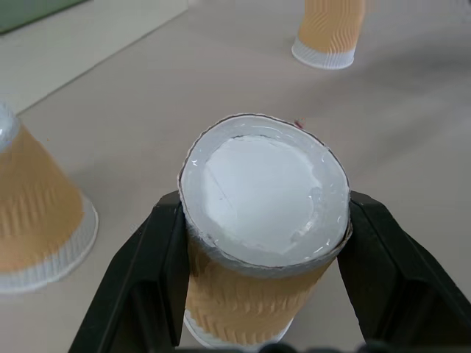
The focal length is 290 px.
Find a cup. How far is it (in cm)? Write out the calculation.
Location: (263, 189)
Edges: (188, 234), (350, 227)
Span in the image = √((350 - 188)² + (234 - 227)²) = 162 px
True span ≈ 4.3 cm
Depth = focal length · true span / span in the image = 290 · 4.3 / 162 = 7.7 cm
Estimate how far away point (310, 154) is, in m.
0.09
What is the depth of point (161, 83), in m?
0.29
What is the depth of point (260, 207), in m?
0.08
